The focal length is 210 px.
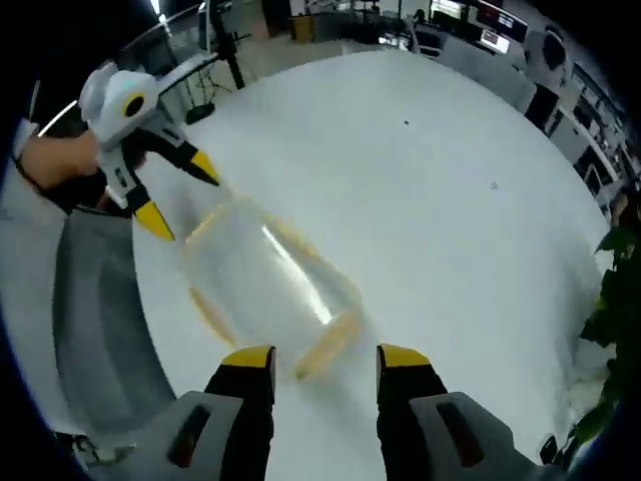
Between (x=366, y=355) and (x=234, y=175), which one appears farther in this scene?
(x=234, y=175)

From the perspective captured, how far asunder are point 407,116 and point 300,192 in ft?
0.952

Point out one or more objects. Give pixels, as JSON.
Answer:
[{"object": "clear container", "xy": [262, 297]}]

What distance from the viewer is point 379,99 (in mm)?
393

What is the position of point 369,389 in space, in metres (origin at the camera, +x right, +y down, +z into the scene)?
(0.048, 0.154, 0.188)

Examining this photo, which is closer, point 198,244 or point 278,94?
point 198,244

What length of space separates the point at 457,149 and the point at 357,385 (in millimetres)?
414

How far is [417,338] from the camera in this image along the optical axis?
20.4 centimetres

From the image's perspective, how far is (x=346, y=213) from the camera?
27.4 centimetres

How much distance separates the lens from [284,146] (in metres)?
0.342

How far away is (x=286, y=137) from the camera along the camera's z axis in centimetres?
35.2

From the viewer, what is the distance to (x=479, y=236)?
24.3 centimetres

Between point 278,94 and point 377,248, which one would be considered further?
point 278,94

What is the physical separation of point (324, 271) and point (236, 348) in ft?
0.468

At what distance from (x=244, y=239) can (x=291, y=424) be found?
0.243 metres

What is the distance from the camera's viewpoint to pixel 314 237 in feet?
0.869

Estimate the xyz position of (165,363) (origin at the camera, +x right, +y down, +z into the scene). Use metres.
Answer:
(-0.233, 0.171, 0.210)

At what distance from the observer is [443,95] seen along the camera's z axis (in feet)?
1.335
